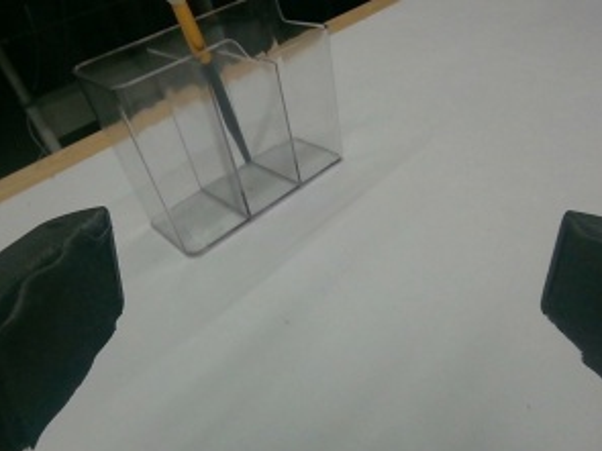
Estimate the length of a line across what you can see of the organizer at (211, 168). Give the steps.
Physical size ≈ 13.1 cm
Opposite edges: (124, 167), (332, 62)
Size in pixels = √((332 − 124)² + (167 − 62)²) = 233 px
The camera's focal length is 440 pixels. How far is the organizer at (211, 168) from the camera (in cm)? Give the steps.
Depth = focal length × physical size / size in pixels = 440 × 13.1 / 233 = 24.7 cm
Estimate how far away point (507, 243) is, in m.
0.217
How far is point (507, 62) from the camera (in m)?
0.376
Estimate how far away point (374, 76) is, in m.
0.403
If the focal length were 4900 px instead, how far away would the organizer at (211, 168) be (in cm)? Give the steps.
Depth = focal length × physical size / size in pixels = 4900 × 13.1 / 233 = 275.5 cm
